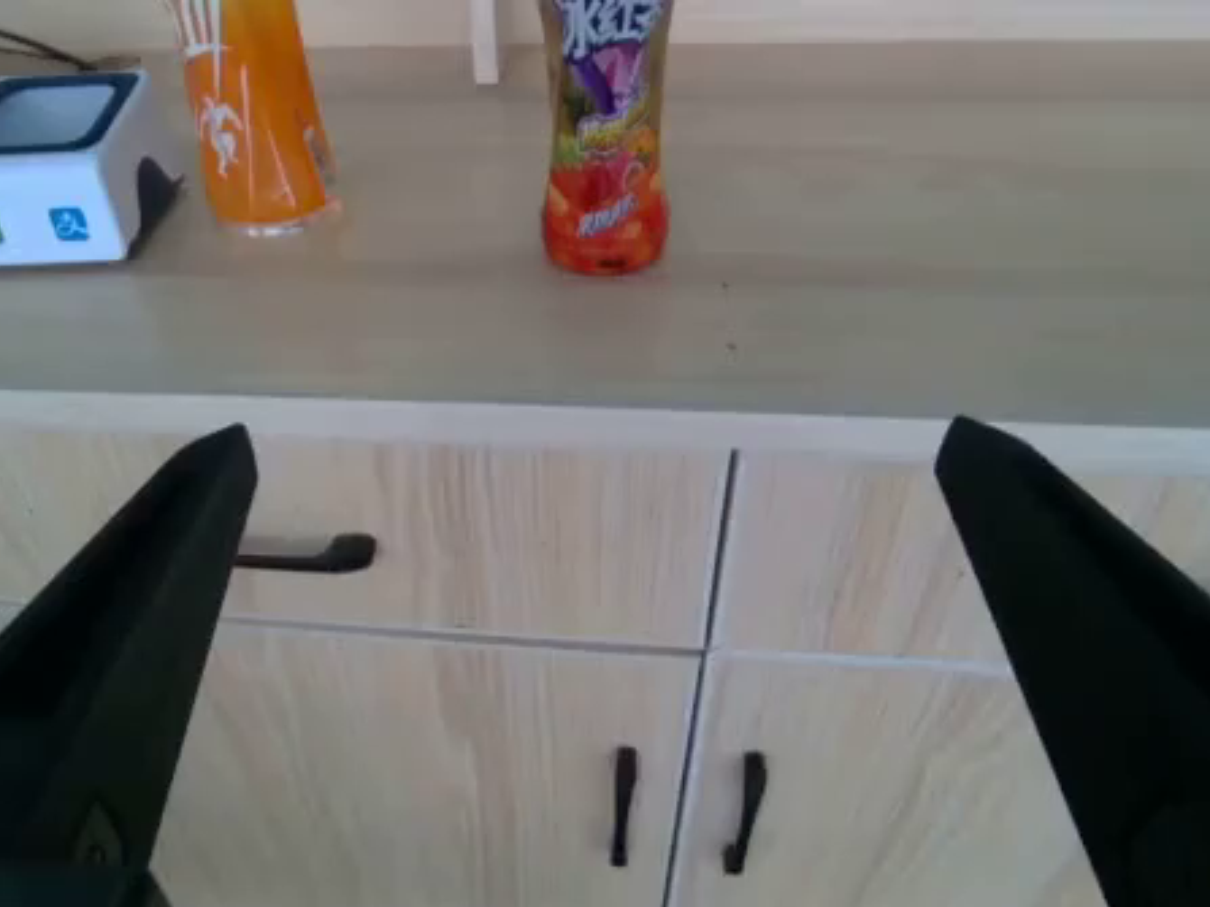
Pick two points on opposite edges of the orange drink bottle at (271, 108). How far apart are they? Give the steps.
Real size ≈ 5.8 cm
Edge pixels: (197, 122), (314, 100)
Apparent size = sqrt((314 - 197)^2 + (122 - 100)^2) = 119 px
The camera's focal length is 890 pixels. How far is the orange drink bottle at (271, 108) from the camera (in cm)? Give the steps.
Distance = focal length * real size / apparent size = 890 * 5.8 / 119 = 43.4 cm
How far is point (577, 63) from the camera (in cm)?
35.4
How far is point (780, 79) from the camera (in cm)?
62.7
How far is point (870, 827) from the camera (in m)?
0.575
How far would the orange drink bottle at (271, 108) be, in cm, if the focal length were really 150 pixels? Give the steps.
Distance = focal length * real size / apparent size = 150 * 5.8 / 119 = 7.3 cm
